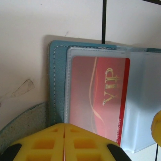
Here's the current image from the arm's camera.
delta to the red credit card near <100, 97> (gripper frame) = Right 2.7 cm, up 1.6 cm, forward 1.7 cm.
